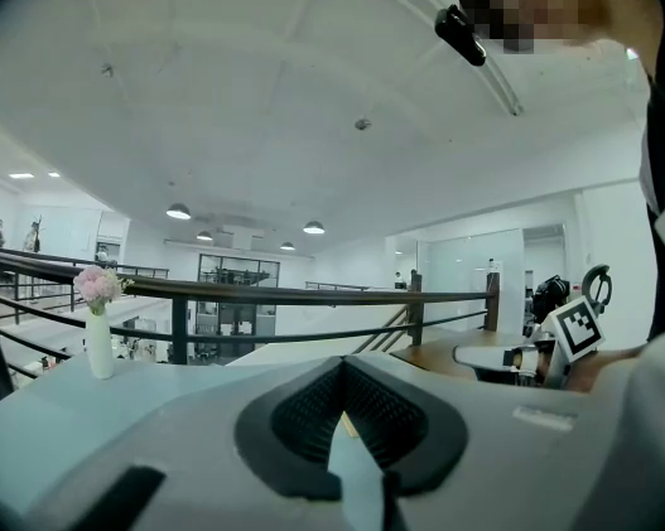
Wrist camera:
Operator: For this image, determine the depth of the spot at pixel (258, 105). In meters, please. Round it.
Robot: 2.37 meters from the camera.
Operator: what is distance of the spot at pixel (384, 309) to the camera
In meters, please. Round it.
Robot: Approximately 3.05 meters.
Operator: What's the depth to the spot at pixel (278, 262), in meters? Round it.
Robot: Close to 6.54 meters.
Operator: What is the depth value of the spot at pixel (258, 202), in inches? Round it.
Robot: Its depth is about 218 inches.
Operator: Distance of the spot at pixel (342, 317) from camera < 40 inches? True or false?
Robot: false
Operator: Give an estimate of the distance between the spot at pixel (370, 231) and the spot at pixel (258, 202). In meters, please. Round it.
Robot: Estimated: 3.56 meters.
